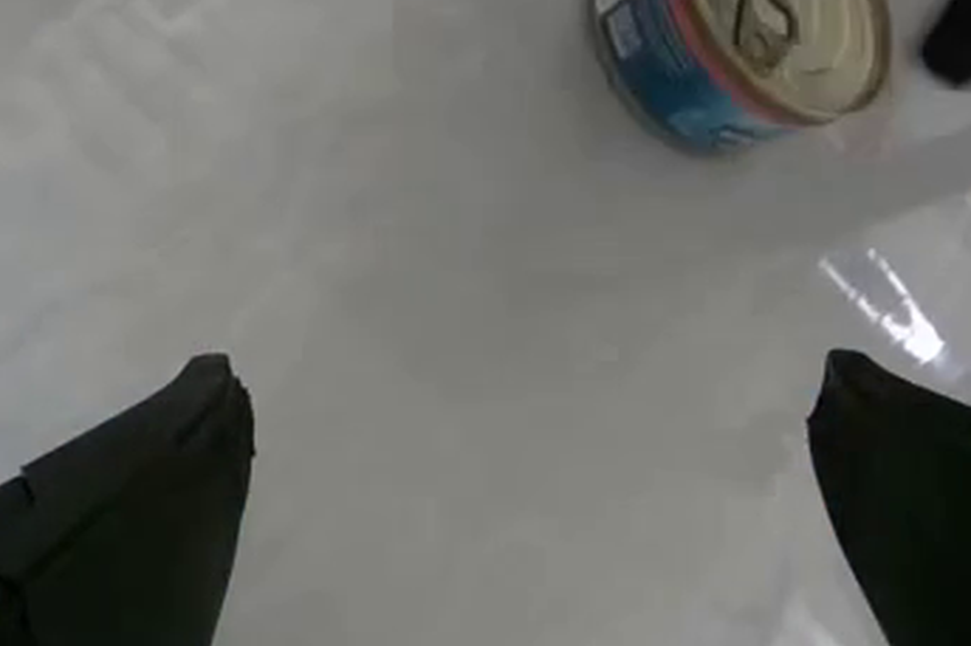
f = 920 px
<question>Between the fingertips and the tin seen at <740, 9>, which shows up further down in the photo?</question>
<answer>the fingertips</answer>
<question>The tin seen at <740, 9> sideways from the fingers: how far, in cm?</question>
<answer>right: 6.9</answer>
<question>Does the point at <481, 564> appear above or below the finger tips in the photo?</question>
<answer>below</answer>
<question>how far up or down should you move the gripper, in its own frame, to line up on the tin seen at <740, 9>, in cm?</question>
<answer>up: 3.1</answer>
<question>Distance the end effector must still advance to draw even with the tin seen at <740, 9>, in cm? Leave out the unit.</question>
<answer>15.9</answer>
